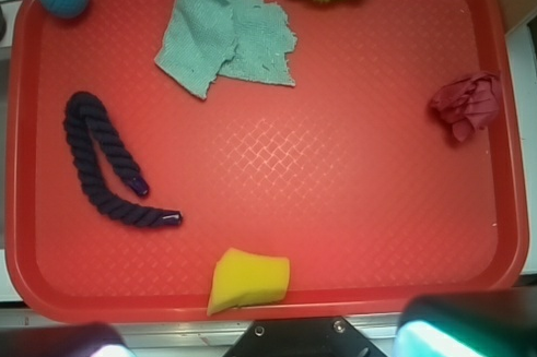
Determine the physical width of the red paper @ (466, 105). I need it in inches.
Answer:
1.9 in.
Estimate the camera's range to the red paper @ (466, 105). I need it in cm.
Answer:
26.2 cm.
